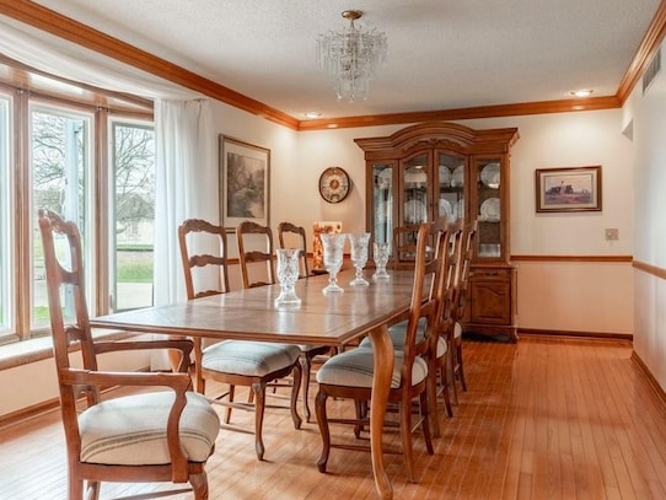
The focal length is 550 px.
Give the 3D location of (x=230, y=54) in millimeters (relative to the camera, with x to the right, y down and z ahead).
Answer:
(-743, -1413, 3923)

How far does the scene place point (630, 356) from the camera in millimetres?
4691

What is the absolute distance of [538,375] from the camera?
4.12m

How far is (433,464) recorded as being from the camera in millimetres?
2535

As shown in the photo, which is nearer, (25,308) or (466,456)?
(466,456)

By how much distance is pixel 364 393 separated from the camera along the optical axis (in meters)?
2.31

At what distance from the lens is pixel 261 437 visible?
2615 mm

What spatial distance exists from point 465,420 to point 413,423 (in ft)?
1.01

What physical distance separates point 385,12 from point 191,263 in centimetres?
182

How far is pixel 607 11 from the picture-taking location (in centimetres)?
325

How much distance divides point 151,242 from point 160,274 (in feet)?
1.51

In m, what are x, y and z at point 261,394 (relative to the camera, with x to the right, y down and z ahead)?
(-0.33, 0.67, 2.54)

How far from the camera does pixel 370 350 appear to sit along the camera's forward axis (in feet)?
8.46

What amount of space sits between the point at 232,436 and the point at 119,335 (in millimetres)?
1527

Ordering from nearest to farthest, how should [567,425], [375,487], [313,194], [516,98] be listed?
[375,487], [567,425], [516,98], [313,194]

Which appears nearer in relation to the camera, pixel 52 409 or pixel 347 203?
pixel 52 409

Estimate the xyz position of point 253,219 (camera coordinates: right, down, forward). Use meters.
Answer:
(-0.78, -0.30, 5.38)

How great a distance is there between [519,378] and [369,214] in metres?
2.44

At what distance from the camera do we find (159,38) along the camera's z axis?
357cm

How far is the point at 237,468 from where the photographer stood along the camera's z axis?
249cm

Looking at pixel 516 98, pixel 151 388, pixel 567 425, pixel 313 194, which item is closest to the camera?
pixel 567 425

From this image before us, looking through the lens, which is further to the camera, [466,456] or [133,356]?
[133,356]

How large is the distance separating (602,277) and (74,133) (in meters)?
4.87
